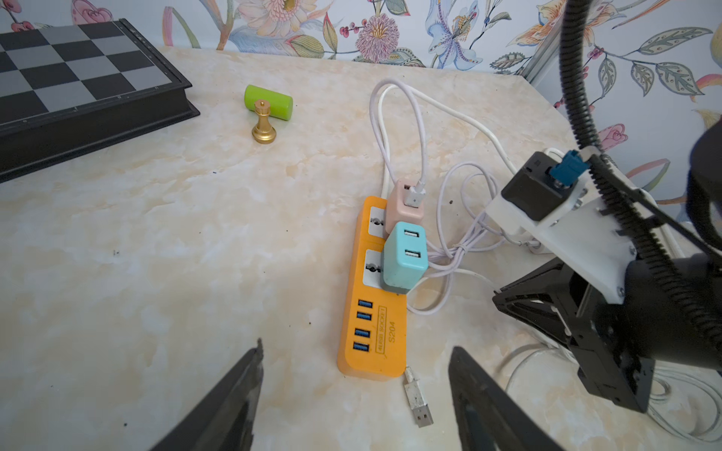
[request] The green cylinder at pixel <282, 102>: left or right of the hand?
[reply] Left!
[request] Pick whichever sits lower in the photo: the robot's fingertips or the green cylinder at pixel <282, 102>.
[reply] The robot's fingertips are lower in the photo.
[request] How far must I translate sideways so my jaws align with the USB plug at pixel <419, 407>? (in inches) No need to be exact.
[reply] It's 2 in right.
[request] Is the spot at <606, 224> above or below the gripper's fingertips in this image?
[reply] In the image, the spot at <606, 224> is above the gripper's fingertips.
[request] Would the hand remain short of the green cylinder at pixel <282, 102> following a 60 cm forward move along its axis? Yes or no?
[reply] No
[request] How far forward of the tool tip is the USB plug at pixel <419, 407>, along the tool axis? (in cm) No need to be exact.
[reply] 6 cm along the approach axis.
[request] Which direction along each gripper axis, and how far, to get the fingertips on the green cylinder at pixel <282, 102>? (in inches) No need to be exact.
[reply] Shift 4 in left, 3 in up and 12 in forward.
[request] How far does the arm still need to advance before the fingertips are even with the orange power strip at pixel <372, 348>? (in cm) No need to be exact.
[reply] 7 cm along the approach axis.
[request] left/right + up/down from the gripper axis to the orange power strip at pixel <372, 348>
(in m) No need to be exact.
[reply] Shift 0.01 m right and 0.08 m down.
